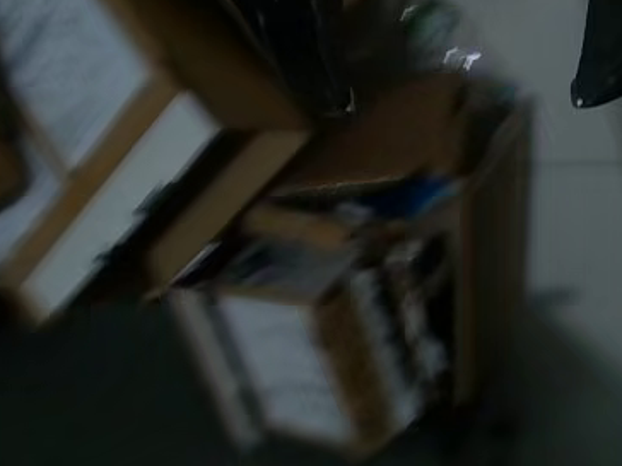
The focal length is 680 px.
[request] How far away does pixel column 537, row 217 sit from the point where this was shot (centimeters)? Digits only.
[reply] 96.7
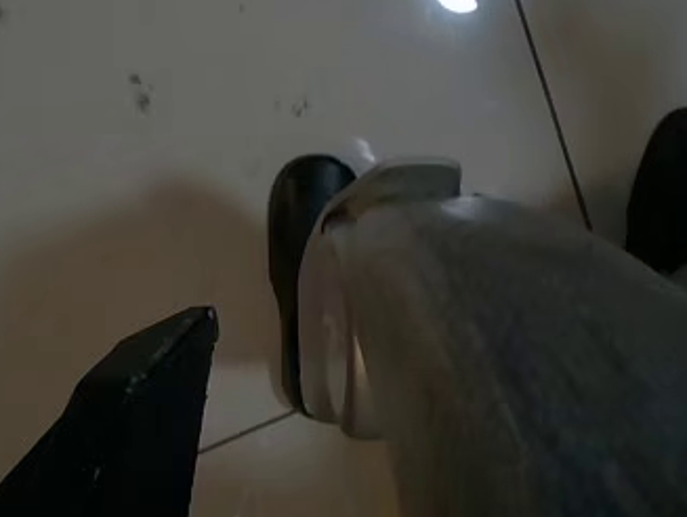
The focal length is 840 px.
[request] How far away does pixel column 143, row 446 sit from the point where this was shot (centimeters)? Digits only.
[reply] 8.8
